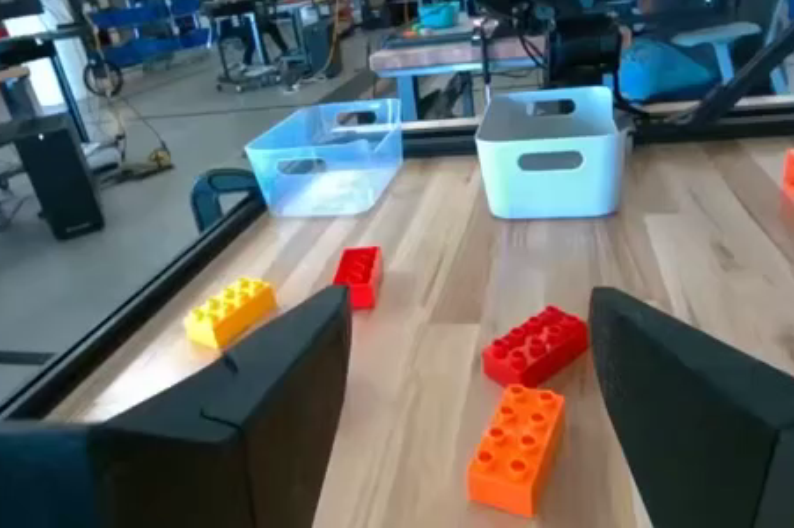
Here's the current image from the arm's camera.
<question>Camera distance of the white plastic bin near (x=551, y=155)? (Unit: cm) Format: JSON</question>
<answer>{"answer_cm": 52.7}</answer>
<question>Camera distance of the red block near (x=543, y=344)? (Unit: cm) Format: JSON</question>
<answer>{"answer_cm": 33.9}</answer>
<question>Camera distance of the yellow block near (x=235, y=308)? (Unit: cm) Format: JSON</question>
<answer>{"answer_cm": 42.8}</answer>
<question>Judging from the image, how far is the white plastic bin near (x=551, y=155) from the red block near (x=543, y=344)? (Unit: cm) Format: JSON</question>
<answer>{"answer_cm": 23.4}</answer>
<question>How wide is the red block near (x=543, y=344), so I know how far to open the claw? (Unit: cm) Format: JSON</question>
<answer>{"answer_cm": 3.4}</answer>
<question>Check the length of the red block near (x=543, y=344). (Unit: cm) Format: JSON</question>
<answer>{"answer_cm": 6.5}</answer>
